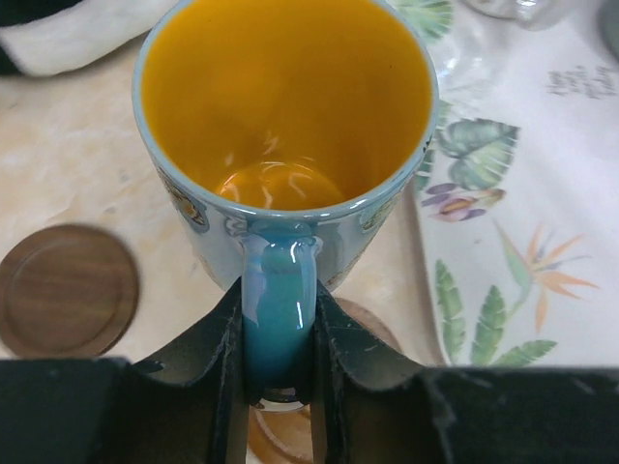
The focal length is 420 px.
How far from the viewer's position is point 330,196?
0.626ft

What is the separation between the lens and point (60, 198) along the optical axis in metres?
0.27

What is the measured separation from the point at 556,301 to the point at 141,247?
28.0 centimetres

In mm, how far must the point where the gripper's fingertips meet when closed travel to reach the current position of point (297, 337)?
47

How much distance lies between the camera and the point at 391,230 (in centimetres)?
29.5

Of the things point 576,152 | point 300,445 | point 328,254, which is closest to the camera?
point 328,254

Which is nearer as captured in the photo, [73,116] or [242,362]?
[242,362]

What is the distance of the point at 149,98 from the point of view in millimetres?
112

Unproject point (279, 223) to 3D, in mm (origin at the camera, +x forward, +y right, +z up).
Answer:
(99, -7, 2)

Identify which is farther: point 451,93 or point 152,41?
point 451,93

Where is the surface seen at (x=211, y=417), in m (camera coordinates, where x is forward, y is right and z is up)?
(0.063, -0.015, -0.029)

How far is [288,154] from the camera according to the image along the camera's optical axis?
18.8 centimetres

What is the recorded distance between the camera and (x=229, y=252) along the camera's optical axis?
12.5cm

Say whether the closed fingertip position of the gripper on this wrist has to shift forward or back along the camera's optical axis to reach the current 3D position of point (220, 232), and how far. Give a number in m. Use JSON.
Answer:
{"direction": "back", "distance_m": 0.035}

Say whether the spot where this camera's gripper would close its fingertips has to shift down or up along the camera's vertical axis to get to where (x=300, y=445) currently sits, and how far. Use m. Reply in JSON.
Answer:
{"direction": "down", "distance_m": 0.104}

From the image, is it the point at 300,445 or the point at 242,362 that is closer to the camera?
the point at 242,362

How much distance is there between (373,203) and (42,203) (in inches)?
9.96

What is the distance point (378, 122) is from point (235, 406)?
0.332 ft

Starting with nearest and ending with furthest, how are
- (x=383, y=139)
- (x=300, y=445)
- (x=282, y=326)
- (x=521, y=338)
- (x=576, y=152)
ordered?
(x=282, y=326)
(x=383, y=139)
(x=300, y=445)
(x=521, y=338)
(x=576, y=152)

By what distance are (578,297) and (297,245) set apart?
0.27 metres

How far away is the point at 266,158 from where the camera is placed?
189mm

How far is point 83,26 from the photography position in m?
0.26

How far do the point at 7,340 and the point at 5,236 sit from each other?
68 millimetres

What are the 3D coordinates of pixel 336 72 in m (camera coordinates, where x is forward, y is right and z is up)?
(0.147, 0.009, 0.056)

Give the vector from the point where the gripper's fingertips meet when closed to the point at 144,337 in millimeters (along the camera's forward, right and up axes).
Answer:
(103, -91, -46)

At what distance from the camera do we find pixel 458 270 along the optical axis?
28.9cm

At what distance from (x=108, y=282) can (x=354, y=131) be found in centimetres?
18.4
